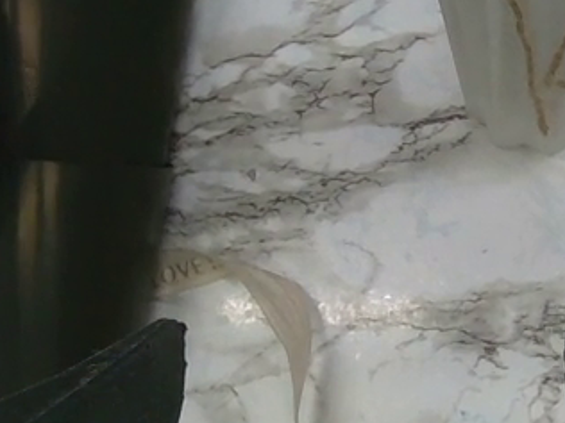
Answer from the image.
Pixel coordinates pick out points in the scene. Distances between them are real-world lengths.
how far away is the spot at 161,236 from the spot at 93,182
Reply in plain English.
Close to 5.7 cm.
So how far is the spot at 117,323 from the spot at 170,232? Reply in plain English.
Roughly 6.0 cm.
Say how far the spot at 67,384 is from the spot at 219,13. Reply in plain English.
That's roughly 34.7 cm.
